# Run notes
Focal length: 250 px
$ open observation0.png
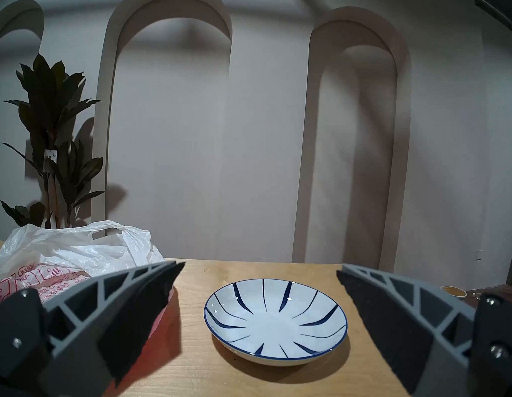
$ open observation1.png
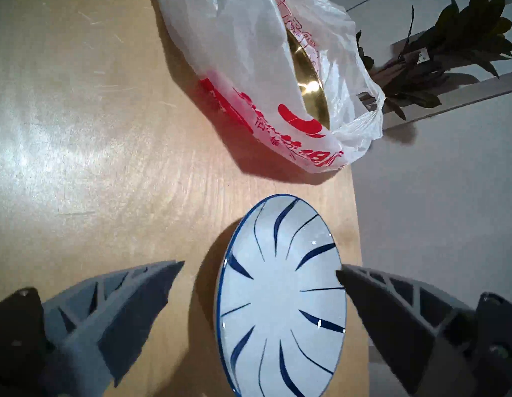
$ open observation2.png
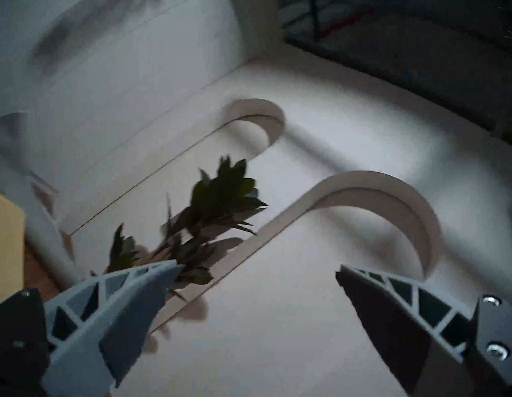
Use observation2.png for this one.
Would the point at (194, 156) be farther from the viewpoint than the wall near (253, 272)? Yes
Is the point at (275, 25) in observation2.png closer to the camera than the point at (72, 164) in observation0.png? No
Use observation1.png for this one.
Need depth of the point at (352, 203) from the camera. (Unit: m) 0.5 metres
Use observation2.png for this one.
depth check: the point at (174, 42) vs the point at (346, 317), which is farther The point at (174, 42)
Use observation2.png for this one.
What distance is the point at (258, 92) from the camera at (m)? 2.2 metres
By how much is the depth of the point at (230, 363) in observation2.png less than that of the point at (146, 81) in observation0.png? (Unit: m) 0.3 metres
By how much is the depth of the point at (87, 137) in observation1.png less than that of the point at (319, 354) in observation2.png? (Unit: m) 1.0 metres
